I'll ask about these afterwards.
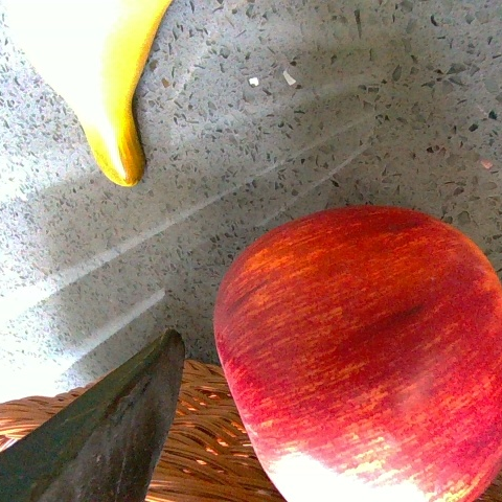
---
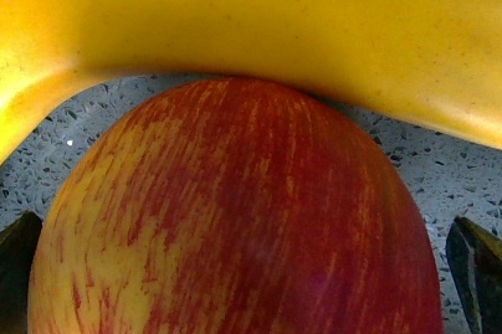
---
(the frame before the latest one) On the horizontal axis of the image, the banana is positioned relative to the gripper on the left.
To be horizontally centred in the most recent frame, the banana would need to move left.
